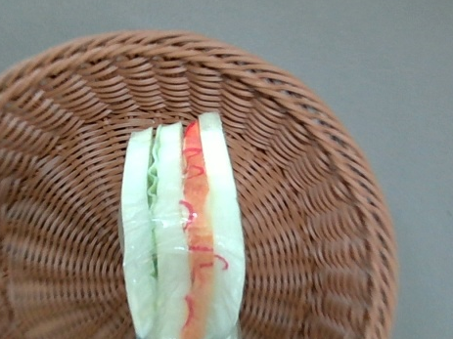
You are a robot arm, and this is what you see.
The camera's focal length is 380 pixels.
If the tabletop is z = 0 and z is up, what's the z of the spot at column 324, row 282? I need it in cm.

2.3 cm

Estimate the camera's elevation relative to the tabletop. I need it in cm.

27.3 cm

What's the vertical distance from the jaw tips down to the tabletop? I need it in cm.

11.6 cm

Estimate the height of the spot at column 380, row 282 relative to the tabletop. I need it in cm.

6.1 cm

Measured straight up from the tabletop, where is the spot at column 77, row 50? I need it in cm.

5.5 cm

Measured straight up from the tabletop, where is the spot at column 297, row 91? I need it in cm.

5.9 cm

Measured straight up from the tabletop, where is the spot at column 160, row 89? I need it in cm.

3.1 cm

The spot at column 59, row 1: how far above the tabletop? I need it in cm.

0.0 cm

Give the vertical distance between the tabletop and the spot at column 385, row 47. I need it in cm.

0.0 cm

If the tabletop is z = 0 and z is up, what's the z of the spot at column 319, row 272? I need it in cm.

1.8 cm

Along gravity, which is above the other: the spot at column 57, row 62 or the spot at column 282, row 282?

The spot at column 57, row 62

